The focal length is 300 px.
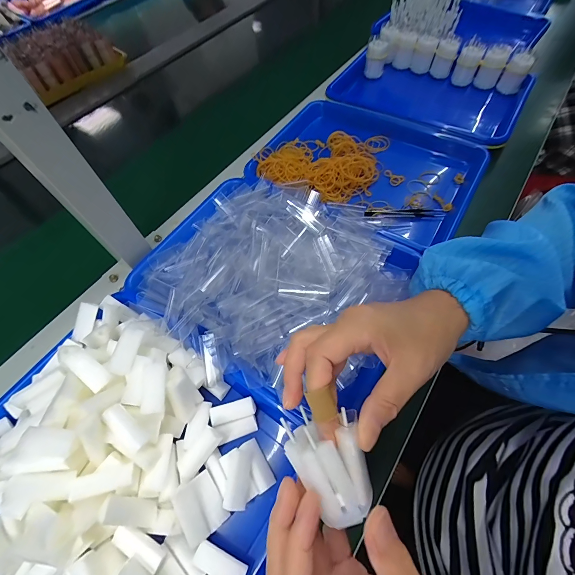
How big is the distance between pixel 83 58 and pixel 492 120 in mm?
915

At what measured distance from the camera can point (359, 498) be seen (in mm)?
191

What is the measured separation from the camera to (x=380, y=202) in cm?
45.8

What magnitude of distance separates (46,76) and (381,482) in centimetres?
97.7

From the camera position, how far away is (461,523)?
30.3cm

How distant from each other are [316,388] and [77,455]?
9.36 inches

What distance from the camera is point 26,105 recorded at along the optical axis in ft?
0.795

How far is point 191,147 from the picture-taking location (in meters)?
1.742

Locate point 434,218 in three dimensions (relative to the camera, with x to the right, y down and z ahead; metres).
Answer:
(0.217, -0.102, 0.438)

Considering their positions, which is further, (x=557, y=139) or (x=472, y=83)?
(x=557, y=139)

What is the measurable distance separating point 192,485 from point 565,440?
0.307 m

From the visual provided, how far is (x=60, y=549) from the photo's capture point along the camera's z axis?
0.229m

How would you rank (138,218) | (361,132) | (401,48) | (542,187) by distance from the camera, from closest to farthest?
(361,132) < (401,48) < (542,187) < (138,218)

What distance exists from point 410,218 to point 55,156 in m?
0.428

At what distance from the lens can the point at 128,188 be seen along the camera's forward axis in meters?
1.848

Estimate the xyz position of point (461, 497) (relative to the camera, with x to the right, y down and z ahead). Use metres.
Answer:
(0.184, 0.223, 0.314)

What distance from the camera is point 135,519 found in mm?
252

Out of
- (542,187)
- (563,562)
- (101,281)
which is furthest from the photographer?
(542,187)

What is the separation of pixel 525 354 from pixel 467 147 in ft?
1.120

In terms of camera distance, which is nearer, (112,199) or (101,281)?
(112,199)

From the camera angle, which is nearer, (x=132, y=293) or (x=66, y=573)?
(x=66, y=573)

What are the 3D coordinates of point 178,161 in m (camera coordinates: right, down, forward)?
(-0.650, -0.751, 1.776)

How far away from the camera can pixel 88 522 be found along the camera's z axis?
23.9 cm
